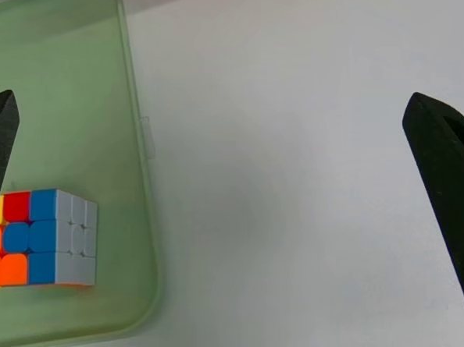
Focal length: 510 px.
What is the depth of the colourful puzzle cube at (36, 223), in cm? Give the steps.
Real span ≈ 5.5 cm
Opposite edges: (36, 190), (36, 285)
Apparent span = 285 - 190 = 95 px
Depth = focal length * real span / apparent span = 510 * 5.5 / 95 = 29.5 cm
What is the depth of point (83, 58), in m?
0.387
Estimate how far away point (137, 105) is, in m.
0.360
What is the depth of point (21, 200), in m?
0.307
